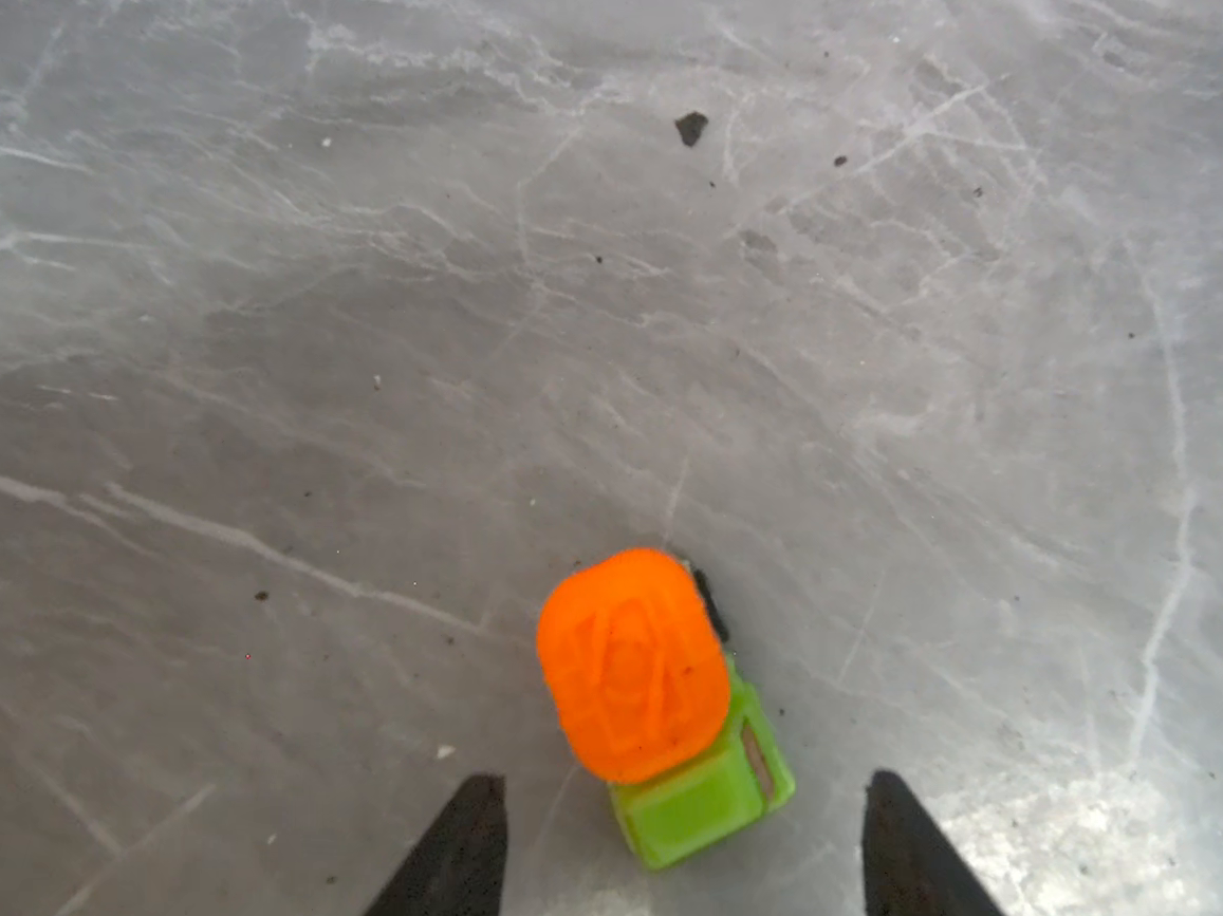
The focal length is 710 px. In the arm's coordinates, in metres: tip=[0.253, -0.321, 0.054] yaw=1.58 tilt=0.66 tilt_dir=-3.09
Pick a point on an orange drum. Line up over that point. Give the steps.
Orange drum: at (638, 665)
Spot straight below the gripper: (680, 790)
Offset right in the picture ≈ -0.006 m
Offset up in the picture ≈ 0.017 m
Picture right, in the arm's axes = (cos(yaw), sin(yaw)) = (cos(1.58), sin(1.58)) = (-0.009, 1.000)
Picture up, in the arm's axes = (-sin(yaw), cos(yaw)) = (-1.000, -0.009)
Move = offset right × picture right + offset up × picture up = -0.006 × (-0.009, 1.000) + 0.017 × (-1.000, -0.009) = (-0.017, -0.006) m
Goal = tip + move = (0.253, -0.321) + (-0.017, -0.006) = (0.236, -0.327) m
Distance to move = √((-0.017)² + (-0.006)²) = 0.018 m
Lined up already (within 0.02 m)? 0.018 < 0.02, so yes
